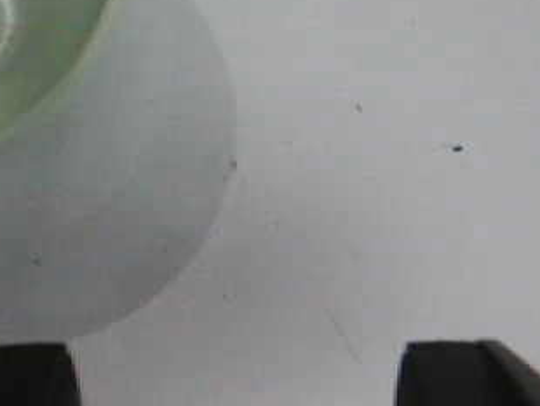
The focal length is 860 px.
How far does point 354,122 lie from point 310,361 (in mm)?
76

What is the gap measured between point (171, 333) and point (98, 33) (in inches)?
3.73

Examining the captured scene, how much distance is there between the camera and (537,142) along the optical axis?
0.277 meters

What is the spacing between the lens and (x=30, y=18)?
0.901 ft

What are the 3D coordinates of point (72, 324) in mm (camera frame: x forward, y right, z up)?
(263, -61, -38)

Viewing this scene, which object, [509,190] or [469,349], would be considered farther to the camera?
[509,190]

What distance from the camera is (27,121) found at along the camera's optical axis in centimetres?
22.0

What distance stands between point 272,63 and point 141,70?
0.141ft

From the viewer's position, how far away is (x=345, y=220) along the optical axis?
0.890ft

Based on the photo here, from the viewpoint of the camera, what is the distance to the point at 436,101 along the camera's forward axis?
0.279 meters

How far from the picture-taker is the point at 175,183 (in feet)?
0.891

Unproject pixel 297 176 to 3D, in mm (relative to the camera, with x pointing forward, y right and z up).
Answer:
(273, 9, 8)

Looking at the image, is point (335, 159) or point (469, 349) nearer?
point (469, 349)

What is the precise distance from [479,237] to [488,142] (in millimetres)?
31

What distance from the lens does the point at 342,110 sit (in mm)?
277

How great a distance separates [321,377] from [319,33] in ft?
0.360

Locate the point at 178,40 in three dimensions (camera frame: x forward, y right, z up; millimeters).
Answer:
(280, -30, 53)

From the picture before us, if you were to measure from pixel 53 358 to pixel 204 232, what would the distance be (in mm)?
165

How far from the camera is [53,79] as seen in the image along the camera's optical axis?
25.3 cm

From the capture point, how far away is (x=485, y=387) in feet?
0.331
